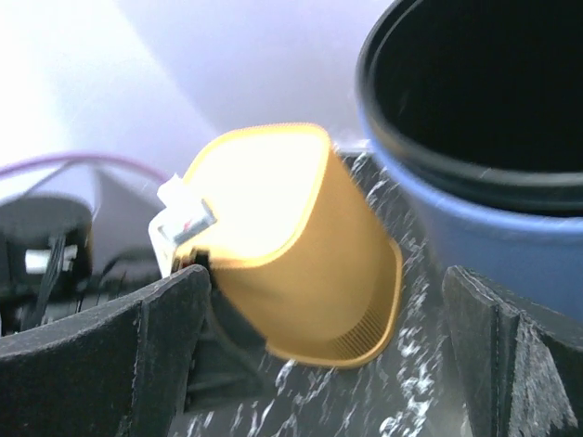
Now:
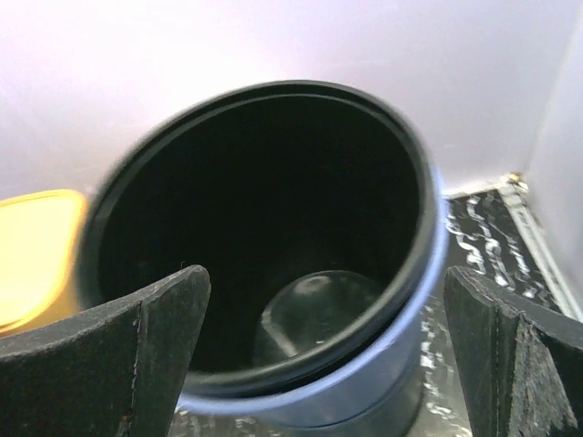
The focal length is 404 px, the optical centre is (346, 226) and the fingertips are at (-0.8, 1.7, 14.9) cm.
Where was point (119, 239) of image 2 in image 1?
[386, 76]
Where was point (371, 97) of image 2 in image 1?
out of view
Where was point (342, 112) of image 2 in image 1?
out of view
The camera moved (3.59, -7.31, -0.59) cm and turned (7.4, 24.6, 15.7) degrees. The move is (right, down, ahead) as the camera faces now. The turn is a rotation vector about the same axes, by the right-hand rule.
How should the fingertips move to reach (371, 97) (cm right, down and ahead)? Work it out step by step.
Same point in image 1: out of view, so can't triangulate
Depth ≈ 29.2 cm
Right of the camera = (x - centre x) × depth / focal length = (371 - 346) × 29.2 / 404 = 1.8 cm
Down from the camera = (y - centre y) × depth / focal length = (97 - 226) × 29.2 / 404 = -9.3 cm
Offset = (right, down, depth) - fingertips = (1.8, -9.3, 29.2) - (-0.8, 1.7, 14.9) = (2.6, -11.0, 14.3) cm
Between the fingers? no
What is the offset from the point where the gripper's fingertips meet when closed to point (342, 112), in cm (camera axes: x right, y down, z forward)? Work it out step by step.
Same point in image 1: out of view, so can't triangulate
Depth ≈ 30.7 cm
Right of the camera = (x - centre x) × depth / focal length = (342 - 346) × 30.7 / 404 = -0.3 cm
Down from the camera = (y - centre y) × depth / focal length = (112 - 226) × 30.7 / 404 = -8.7 cm
Offset = (right, down, depth) - fingertips = (-0.3, -8.7, 30.7) - (-0.8, 1.7, 14.9) = (0.5, -10.4, 15.8) cm
Between the fingers? no
